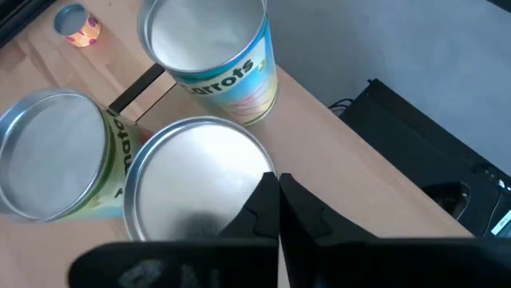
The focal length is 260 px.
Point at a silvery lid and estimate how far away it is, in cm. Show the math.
Pixel: (52, 124)
Endpoints: (53, 89), (53, 218)
Span in pixels = 218 - 89 = 129 px
Actual span: about 6.7 cm
Depth = focal length * actual span / span in pixels = 260 * 6.7 / 129 = 13.5 cm
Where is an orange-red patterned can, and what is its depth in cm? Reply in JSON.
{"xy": [77, 25], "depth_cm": 43.0}
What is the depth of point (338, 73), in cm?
125.2
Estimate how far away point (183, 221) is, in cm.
11.8
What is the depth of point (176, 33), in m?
0.130
